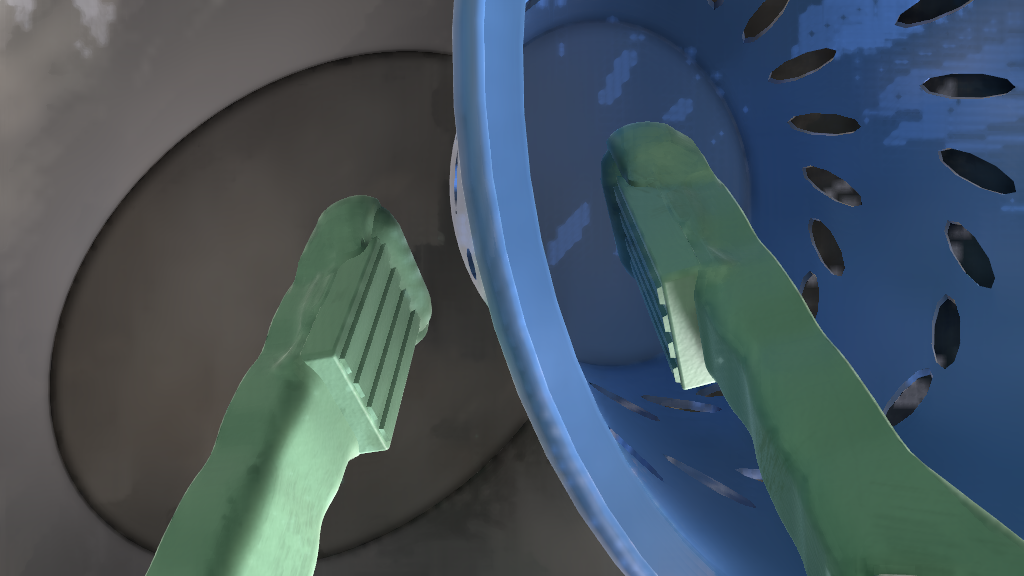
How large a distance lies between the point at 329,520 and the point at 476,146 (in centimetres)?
32.1

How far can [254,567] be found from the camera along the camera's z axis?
3.31 inches

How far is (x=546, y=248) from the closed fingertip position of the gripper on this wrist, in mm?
111

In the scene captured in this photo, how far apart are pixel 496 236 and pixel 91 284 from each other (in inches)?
11.59

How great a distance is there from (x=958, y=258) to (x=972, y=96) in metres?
0.054

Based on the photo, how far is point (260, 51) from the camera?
0.294m

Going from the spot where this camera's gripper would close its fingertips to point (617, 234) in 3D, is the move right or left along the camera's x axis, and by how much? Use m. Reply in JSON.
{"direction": "right", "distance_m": 0.019}

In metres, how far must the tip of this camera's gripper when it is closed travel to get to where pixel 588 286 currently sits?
0.121

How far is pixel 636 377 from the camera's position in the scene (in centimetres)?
25.0

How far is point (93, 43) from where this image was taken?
0.172 metres

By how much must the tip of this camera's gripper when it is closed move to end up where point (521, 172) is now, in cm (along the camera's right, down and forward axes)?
(0.2, -0.6, -3.7)

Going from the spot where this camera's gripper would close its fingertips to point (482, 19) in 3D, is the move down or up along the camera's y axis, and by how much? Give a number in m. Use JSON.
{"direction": "up", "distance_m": 0.023}

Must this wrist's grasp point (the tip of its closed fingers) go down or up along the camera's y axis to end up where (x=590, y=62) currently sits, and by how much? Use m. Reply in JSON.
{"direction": "up", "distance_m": 0.067}

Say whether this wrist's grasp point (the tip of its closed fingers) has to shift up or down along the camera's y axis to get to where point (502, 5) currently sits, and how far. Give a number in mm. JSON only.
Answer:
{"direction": "up", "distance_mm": 27}

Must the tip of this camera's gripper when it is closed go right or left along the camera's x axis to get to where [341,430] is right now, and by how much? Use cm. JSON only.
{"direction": "left", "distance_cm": 2.5}

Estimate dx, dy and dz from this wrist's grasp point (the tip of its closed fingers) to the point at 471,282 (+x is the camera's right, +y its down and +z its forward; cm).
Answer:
(-2.2, 0.7, 26.4)

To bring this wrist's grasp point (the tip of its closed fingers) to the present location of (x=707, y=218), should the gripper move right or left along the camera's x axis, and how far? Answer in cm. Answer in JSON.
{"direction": "right", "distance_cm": 2.8}

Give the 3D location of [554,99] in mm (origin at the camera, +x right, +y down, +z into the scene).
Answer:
(14, -63, 246)

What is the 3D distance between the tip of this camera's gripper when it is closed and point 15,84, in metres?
0.109

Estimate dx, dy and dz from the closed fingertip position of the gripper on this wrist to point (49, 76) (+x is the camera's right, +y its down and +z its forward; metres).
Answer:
(-0.103, -0.037, 0.029)
